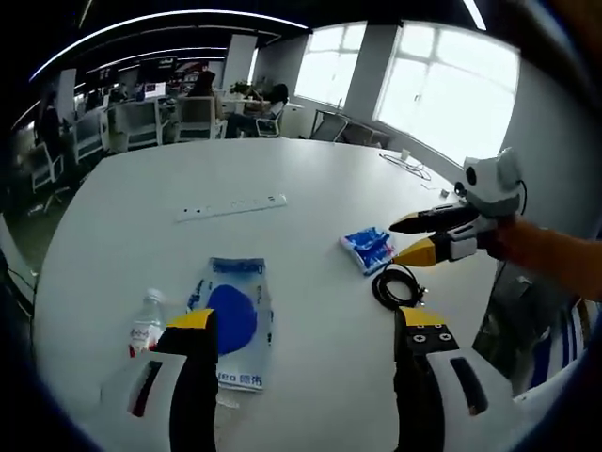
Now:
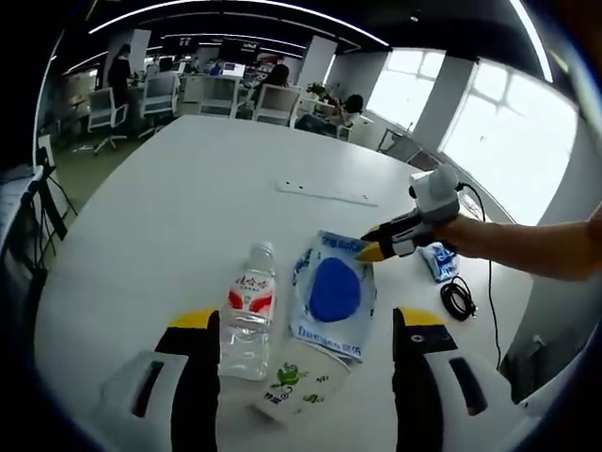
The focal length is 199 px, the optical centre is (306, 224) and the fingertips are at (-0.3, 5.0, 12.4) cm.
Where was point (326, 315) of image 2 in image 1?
[220, 348]
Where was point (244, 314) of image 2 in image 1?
[137, 361]
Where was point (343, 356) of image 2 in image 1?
[241, 388]
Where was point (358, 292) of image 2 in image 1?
[254, 317]
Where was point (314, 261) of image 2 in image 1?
[205, 293]
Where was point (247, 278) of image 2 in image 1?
[135, 330]
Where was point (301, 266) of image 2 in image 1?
[193, 302]
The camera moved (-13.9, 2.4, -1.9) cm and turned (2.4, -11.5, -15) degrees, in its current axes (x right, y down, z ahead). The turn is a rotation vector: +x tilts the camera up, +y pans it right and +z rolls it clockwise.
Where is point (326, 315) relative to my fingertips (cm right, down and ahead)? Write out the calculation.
In image 1: (220, 348)
Lens distortion: too large to triangulate
Estimated depth ~ 24.3 cm
Right of the camera ~ 2.7 cm
Down from the camera ~ 12.0 cm
From the fingertips = (right, down, depth) - fingertips = (2.7, 12.0, 24.3) - (-0.3, 5.0, 12.4) = (3.0, 7.0, 11.9) cm
Is that point where the fingertips would close? no
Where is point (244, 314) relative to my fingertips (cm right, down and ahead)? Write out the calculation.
In image 1: (137, 361)
Lens distortion: too large to triangulate
Estimated depth ~ 17.1 cm
Right of the camera ~ -6.0 cm
Down from the camera ~ 8.6 cm
From the fingertips = (right, down, depth) - fingertips = (-6.0, 8.6, 17.1) - (-0.3, 5.0, 12.4) = (-5.7, 3.6, 4.7) cm
Is that point where the fingertips would close? no
